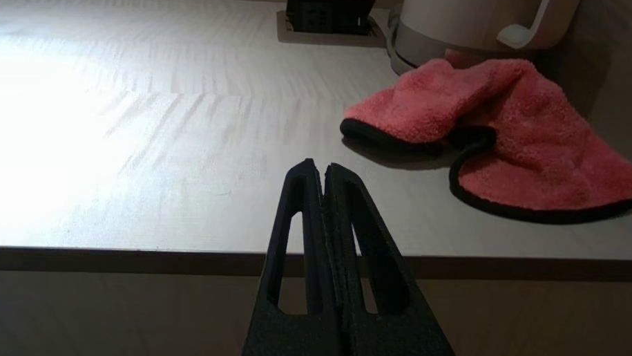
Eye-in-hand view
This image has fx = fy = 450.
### what's the gap in depth from the surface at (x=55, y=260) to the surface at (x=213, y=191)
5.3 centimetres.

### Camera-to-surface at (x=17, y=160) range?
29.9 centimetres.

### 53 centimetres — is the surface at (x=246, y=275) closer than that to the camera? Return a boolean.
True

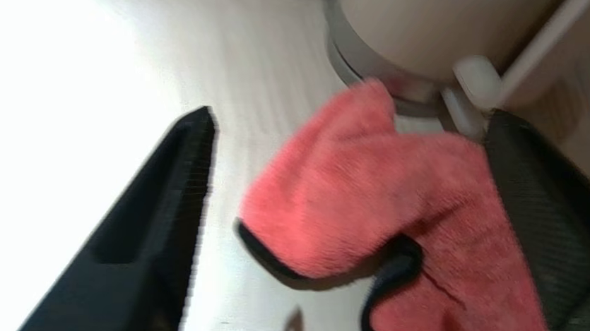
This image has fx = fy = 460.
### Camera-to-surface at (x=414, y=312) range?
27.9 centimetres.

### 12 centimetres — is the surface at (x=424, y=181) closer than that to the camera? Return a boolean.
False

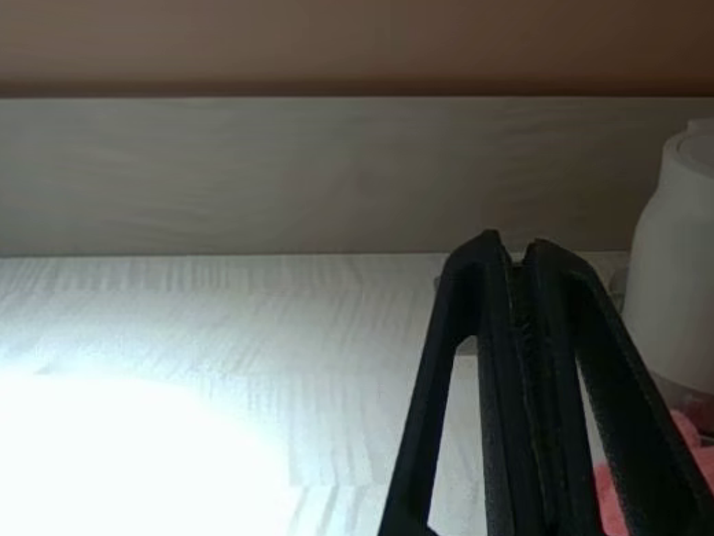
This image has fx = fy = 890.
### Camera-to-surface at (x=668, y=186) range?
53.8 centimetres.

### 100 centimetres — is the surface at (x=455, y=44) closer than that to the camera? Return a boolean.
True

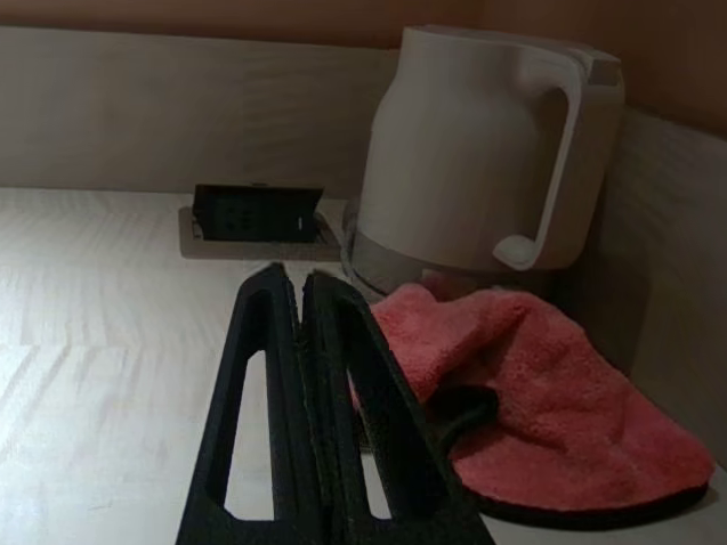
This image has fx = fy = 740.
### Camera-to-surface at (x=657, y=294) range?
46.6 centimetres.

### 30 centimetres — is the surface at (x=277, y=31) closer than that to the camera? Return a boolean.
False

